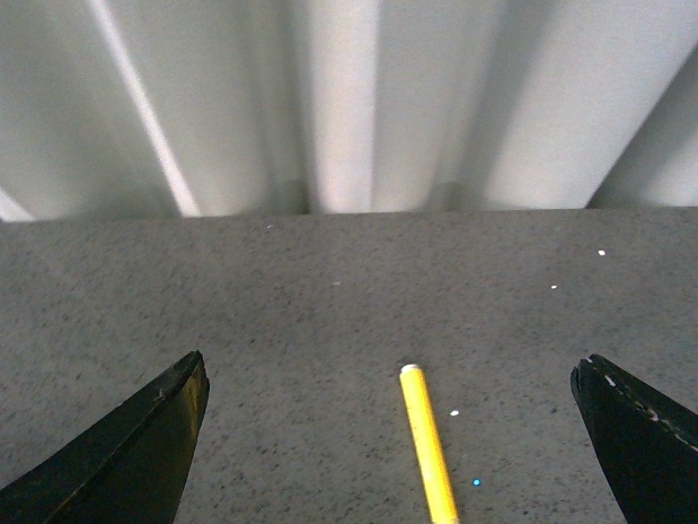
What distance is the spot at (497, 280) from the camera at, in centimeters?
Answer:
Estimated at 37.8 centimeters.
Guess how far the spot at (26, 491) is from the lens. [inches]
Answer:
Estimated at 2.4 inches.
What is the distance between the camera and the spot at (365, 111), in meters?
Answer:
About 0.318 meters from the camera.
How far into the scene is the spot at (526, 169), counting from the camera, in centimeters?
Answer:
The spot at (526, 169) sits about 39.8 centimeters away.
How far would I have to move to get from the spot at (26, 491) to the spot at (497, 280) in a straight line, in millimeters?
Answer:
Best guess: 360 millimeters.
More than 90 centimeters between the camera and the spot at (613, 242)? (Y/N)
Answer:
N
